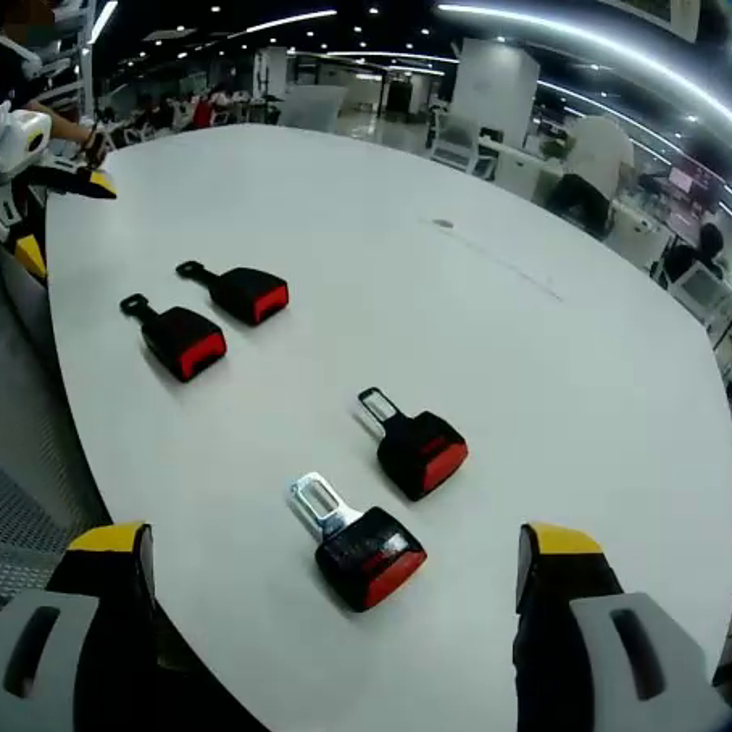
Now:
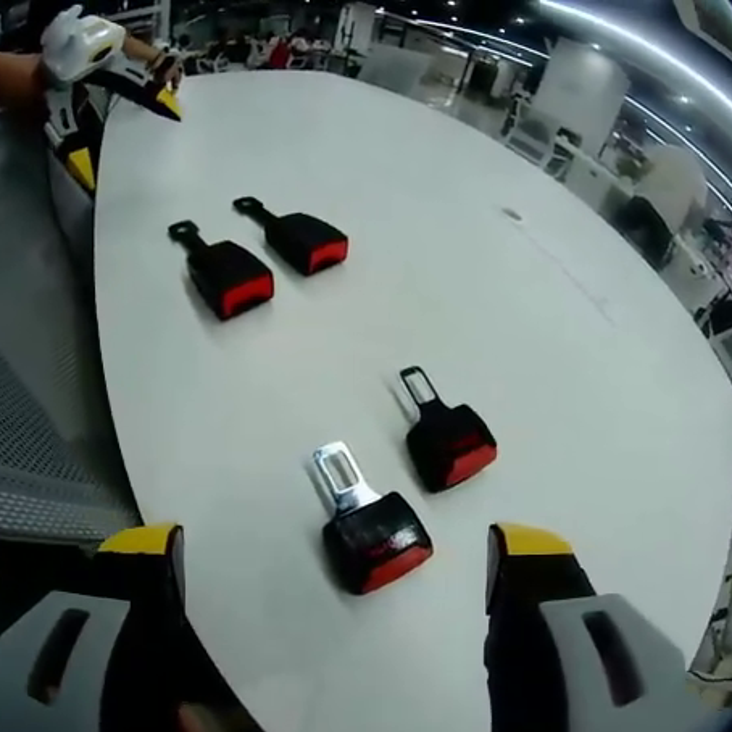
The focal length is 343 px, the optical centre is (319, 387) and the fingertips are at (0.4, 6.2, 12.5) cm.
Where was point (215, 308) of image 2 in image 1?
[175, 372]
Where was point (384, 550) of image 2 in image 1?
[377, 562]
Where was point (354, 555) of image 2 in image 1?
[349, 573]
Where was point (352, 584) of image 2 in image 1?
[353, 601]
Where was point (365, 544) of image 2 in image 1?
[356, 560]
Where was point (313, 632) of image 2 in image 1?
[327, 654]
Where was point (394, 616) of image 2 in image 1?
[403, 625]
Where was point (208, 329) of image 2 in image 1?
[172, 392]
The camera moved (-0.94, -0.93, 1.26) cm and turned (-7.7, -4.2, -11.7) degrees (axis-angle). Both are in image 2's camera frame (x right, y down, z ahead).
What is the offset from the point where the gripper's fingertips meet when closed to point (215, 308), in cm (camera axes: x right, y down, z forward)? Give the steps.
Same point in image 1: (175, 372)
Lens distortion: small
With the camera's turn undone = (175, 372) rotated by (7.7, 4.2, 11.7) degrees = (212, 300)
Disparity in y = 300 - 308 = -8 px, too small to triangulate
Depth by eye ~ 26.0 cm
Right of the camera ~ -8.3 cm
Down from the camera ~ -6.3 cm
Offset = (right, down, depth) - fingertips = (-8.3, -6.3, 26.0) - (0.4, 6.2, 12.5) = (-8.7, -12.5, 13.5) cm
Would the fingertips close on that exact spot? no
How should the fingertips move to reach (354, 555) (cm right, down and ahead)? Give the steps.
Same point in image 1: (349, 573)
Lens distortion: too large to triangulate
Depth by eye ~ 16.7 cm
Right of the camera ~ 1.9 cm
Down from the camera ~ 9.0 cm
Offset = (right, down, depth) - fingertips = (1.9, 9.0, 16.7) - (0.4, 6.2, 12.5) = (1.5, 2.8, 4.2) cm
Would the fingertips close on that exact spot? no
